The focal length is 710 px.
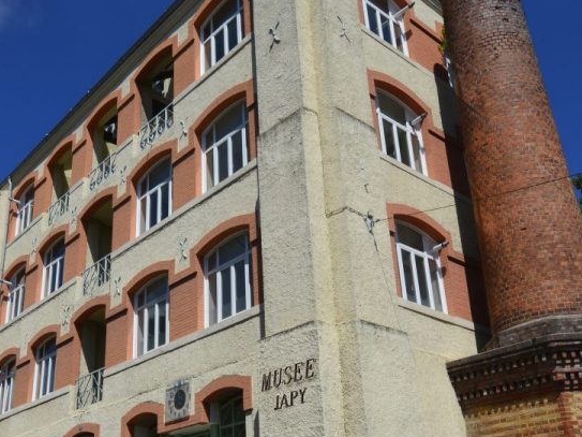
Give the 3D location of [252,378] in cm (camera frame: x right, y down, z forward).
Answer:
(-73, 299, 1296)

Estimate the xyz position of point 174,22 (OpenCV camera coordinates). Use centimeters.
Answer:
(-332, -544, 2010)

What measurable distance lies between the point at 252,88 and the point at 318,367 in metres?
7.14

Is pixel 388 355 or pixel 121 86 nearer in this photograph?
pixel 388 355

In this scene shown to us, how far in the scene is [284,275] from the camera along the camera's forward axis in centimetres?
1296

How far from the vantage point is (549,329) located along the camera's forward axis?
12955 mm

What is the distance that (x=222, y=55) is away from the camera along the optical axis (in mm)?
18137

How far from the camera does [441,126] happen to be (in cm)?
1767

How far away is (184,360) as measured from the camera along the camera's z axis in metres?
14.8

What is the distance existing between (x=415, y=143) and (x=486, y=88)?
199 centimetres

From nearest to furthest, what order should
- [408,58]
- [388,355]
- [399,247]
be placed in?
1. [388,355]
2. [399,247]
3. [408,58]

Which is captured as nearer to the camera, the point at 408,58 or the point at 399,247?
the point at 399,247

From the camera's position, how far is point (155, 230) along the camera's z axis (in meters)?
17.4

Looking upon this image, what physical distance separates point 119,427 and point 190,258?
14.3 ft

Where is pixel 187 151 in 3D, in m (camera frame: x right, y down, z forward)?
(-2.59, -1.62, 17.41)

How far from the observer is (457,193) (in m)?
16.8

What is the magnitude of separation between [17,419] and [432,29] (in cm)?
1645

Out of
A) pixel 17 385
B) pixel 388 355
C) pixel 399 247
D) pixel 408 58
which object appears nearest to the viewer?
pixel 388 355

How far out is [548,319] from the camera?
13123mm

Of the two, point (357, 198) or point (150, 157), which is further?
point (150, 157)

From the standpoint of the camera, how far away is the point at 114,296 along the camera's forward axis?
18.0m

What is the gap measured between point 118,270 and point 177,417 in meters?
5.31

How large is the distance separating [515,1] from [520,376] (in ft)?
28.3
